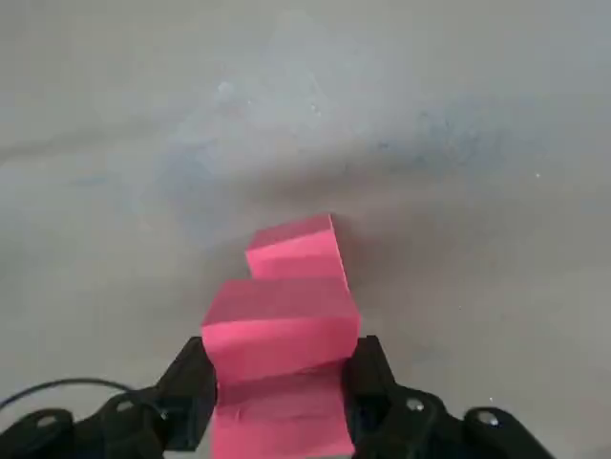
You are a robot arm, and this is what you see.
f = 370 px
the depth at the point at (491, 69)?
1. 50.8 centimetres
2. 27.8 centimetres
2. 27.8 centimetres
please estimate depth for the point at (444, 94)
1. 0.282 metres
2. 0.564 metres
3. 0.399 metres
1. 0.282 metres
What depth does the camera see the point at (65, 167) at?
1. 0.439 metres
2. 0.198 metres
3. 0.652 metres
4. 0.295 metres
4. 0.295 metres
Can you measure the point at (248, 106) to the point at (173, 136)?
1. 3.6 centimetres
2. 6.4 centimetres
2. 6.4 centimetres
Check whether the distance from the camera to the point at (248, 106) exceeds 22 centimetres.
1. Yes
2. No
1. Yes
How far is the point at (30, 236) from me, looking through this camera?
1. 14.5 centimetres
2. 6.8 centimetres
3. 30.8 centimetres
3. 30.8 centimetres
